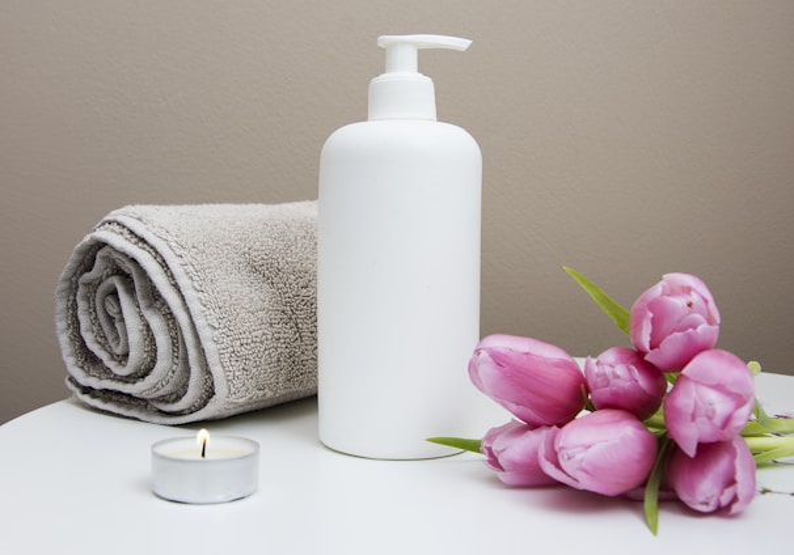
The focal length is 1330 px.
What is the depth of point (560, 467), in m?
0.519
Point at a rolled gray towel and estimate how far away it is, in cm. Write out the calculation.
Pixel: (191, 310)
Edge pixels: (60, 339), (315, 282)
Apparent size = √((315 − 60)² + (339 − 282)²) = 261 px
Physical size ≈ 12.8 cm
Depth = focal length × physical size ÷ apparent size = 1330 × 12.8 ÷ 261 = 65.2 cm
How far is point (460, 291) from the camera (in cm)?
59.5
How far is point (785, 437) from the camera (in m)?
0.563
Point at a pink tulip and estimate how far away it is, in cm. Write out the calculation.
Pixel: (528, 378)
Edge pixels: (474, 352), (583, 406)
Apparent size = √((583 − 474)² + (406 − 352)²) = 122 px
Physical size ≈ 4.9 cm
Depth = focal length × physical size ÷ apparent size = 1330 × 4.9 ÷ 122 = 53.4 cm
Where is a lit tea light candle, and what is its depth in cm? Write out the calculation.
Pixel: (205, 469)
Edge pixels: (152, 470), (258, 466)
Apparent size = √((258 − 152)² + (470 − 466)²) = 106 px
Physical size ≈ 4.3 cm
Depth = focal length × physical size ÷ apparent size = 1330 × 4.3 ÷ 106 = 54.0 cm
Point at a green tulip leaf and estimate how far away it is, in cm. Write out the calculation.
Pixel: (655, 486)
Edge pixels: (651, 533), (664, 433)
Apparent size = √((664 − 651)² + (533 − 433)²) = 101 px
Physical size ≈ 3.8 cm
Depth = focal length × physical size ÷ apparent size = 1330 × 3.8 ÷ 101 = 50.0 cm
